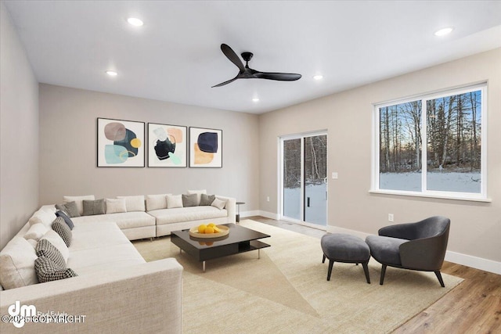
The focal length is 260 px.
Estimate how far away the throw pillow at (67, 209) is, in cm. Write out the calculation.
Edge pixels: (55, 208), (77, 208)
Actual size ≈ 35.6 cm
Size in the image = 77 − 55 = 22 px
Depth = focal length × actual size / size in the image = 260 × 35.6 / 22 = 420.7 cm
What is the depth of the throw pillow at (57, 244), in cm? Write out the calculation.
Edge pixels: (40, 238), (67, 263)
Actual size ≈ 34.7 cm
Size in the image = √((67 − 40)² + (263 − 238)²) = 37 px
Depth = focal length × actual size / size in the image = 260 × 34.7 / 37 = 243.8 cm
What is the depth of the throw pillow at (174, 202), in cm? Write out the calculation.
Edge pixels: (166, 201), (182, 201)
Actual size ≈ 33.0 cm
Size in the image = 182 − 166 = 16 px
Depth = focal length × actual size / size in the image = 260 × 33.0 / 16 = 536.2 cm
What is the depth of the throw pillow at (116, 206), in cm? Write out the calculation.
Edge pixels: (106, 205), (126, 205)
Actual size ≈ 35.8 cm
Size in the image = 126 − 106 = 20 px
Depth = focal length × actual size / size in the image = 260 × 35.8 / 20 = 465.4 cm
